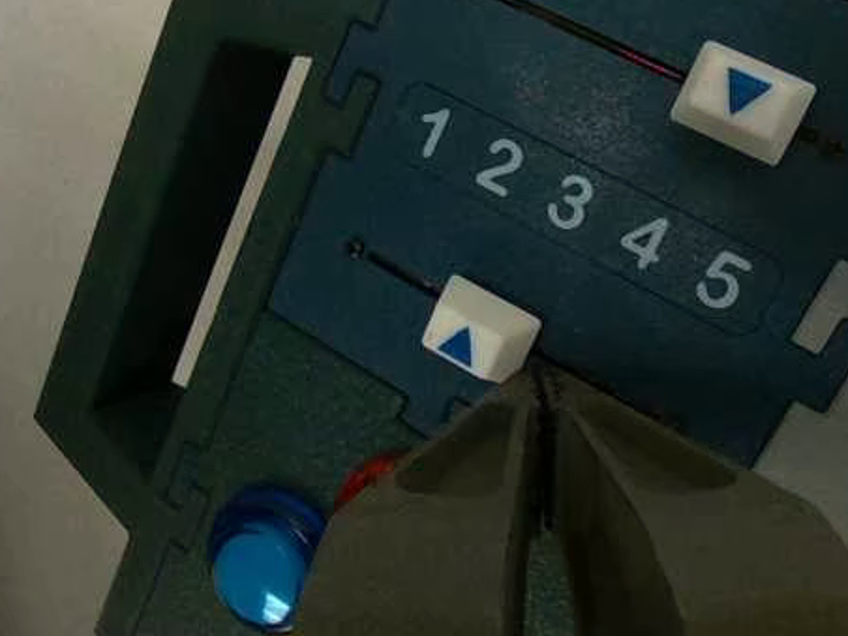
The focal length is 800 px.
Input: How far back from the lens is the bottom slider at [477, 331]?
Output: Looks like 5.5 inches.
Input: What depth does the camera see the twin top slider at [743, 100] at?
Output: It's roughly 4.7 inches from the lens.
Input: is the bottom slider at [477, 331] over 1.5 inches wide
Output: nope
